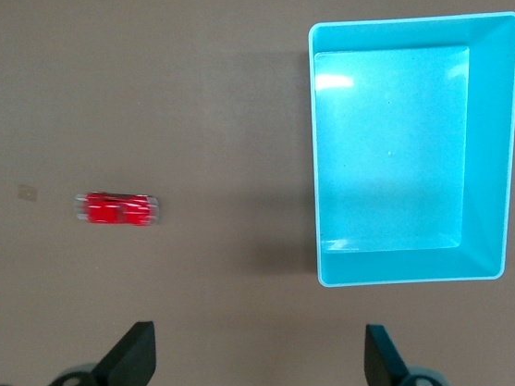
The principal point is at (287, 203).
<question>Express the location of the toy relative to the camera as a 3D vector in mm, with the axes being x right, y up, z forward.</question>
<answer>(-253, -10, 529)</answer>
